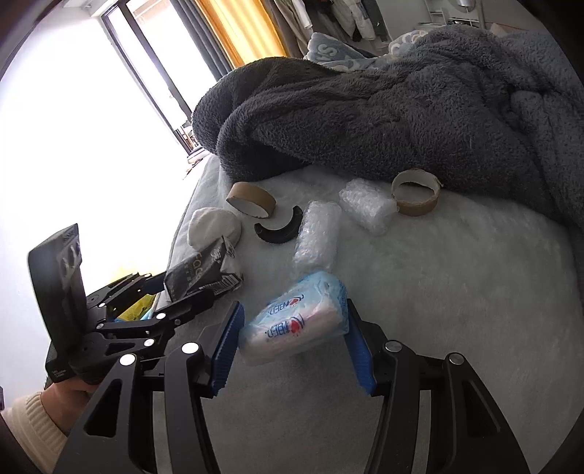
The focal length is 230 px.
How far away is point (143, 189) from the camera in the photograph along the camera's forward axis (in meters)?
1.37

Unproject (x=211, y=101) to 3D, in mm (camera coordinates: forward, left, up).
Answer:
(300, 134, 239)

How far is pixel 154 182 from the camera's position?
1508 millimetres

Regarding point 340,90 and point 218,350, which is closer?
point 218,350

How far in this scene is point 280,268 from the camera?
0.20 meters

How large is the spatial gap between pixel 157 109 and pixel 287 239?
2.37 meters

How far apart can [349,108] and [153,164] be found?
187.1 centimetres

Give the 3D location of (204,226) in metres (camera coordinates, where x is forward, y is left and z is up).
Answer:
(0.222, 0.092, 0.020)

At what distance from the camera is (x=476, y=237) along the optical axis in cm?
14.5

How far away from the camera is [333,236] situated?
188 mm

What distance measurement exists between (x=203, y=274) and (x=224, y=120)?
0.861 ft

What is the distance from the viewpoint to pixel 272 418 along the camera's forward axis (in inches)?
4.48

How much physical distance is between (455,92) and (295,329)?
270 mm

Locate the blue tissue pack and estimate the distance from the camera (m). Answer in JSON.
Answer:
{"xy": [295, 322], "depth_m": 0.095}

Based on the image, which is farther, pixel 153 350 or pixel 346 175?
pixel 346 175

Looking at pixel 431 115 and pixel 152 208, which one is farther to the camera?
pixel 152 208

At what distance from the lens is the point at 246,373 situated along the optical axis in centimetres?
14.0

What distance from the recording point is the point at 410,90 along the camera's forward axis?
0.19 meters
